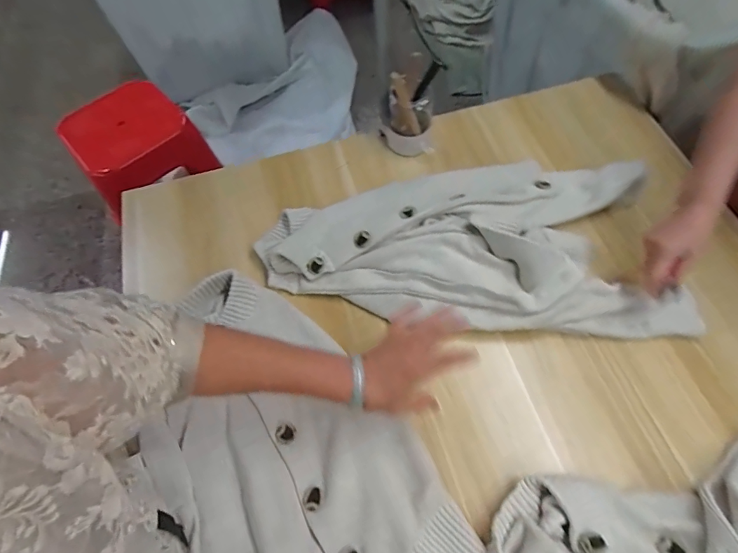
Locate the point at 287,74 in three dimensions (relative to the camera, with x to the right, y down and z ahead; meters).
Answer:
(-0.359, -0.893, 1.898)

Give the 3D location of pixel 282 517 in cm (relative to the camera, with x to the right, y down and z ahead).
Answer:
(-10.1, 28.3, 49.8)

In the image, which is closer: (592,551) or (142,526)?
(142,526)

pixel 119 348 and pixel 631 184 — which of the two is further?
pixel 631 184

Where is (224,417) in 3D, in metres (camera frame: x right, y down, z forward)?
(-0.185, 0.182, 0.549)

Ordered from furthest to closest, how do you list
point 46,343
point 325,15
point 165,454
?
point 325,15, point 165,454, point 46,343

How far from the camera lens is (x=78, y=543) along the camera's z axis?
0.238 m

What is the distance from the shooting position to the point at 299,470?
1.713 ft

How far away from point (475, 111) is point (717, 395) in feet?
1.978

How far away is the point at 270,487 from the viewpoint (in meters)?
0.509

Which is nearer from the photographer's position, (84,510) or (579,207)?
(84,510)

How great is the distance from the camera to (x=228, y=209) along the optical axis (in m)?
0.791

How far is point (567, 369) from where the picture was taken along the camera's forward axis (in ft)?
1.995

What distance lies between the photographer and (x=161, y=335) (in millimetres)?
371

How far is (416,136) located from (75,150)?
39.90 inches

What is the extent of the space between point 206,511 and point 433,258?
43.3 cm

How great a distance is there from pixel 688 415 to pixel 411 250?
434 millimetres

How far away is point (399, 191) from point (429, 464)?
0.418 m

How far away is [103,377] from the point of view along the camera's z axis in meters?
0.241

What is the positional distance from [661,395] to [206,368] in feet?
1.932

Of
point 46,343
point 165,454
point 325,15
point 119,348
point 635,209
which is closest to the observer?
point 46,343

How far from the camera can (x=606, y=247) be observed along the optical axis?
2.190 ft

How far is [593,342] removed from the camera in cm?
61.8
